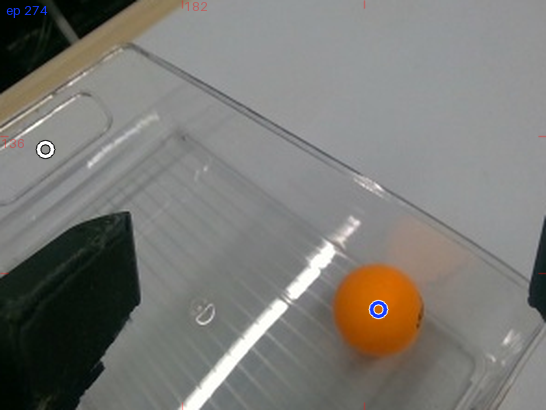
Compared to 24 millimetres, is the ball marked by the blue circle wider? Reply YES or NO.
YES.
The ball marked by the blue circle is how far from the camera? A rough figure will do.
~168 millimetres.
